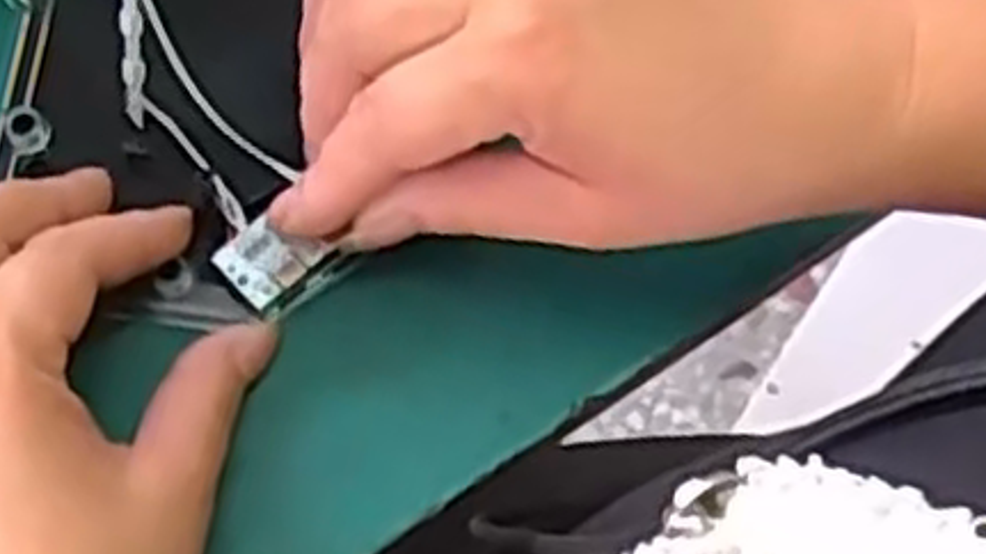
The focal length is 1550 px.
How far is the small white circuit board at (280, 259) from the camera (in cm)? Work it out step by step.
Edges: (250, 309), (331, 243)
Physical span ≈ 2.5 cm
Apparent span = √((331 - 250)² + (309 - 243)²) = 104 px
Distance = focal length · physical span / apparent span = 1550 · 2.5 / 104 = 37.3 cm
